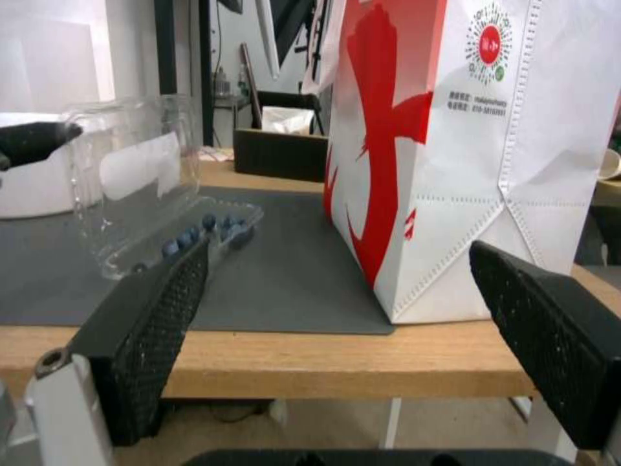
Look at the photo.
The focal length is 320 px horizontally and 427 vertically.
Estimate depth: the bag located at (446, 142). Use centimetres.
About 23.8 centimeters.
What distance separates the surface at (121, 46) from the camera? Use centimetres.
79.2 centimeters.
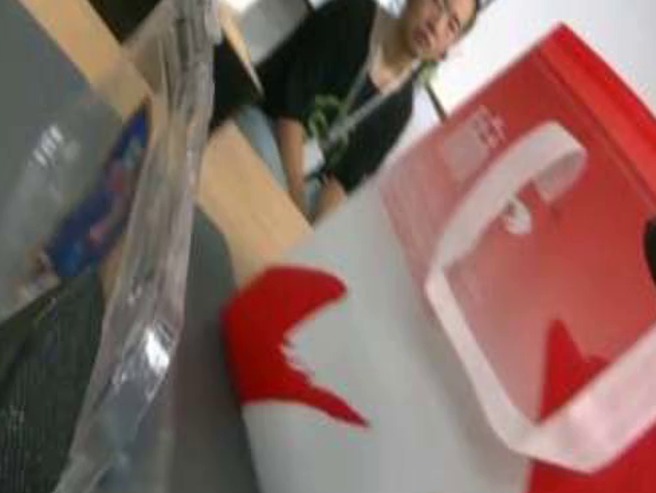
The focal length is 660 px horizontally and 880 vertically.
Estimate depth: the bag located at (503, 363). Use centimetres.
About 34.3 centimeters.
What distance separates the surface at (419, 290) from the camera? Use centimetres.
39.6 centimeters.
